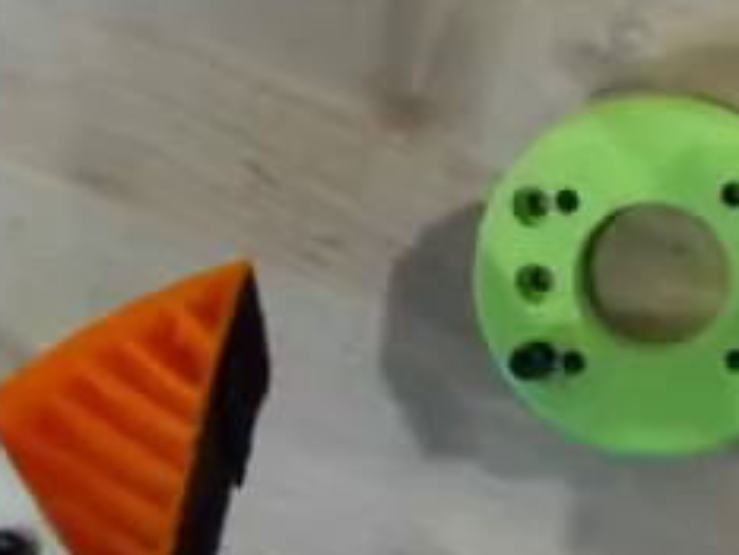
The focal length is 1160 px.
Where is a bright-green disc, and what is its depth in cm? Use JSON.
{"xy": [635, 394], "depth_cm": 28.4}
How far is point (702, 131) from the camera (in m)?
0.28
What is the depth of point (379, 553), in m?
0.32
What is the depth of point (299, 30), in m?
0.31
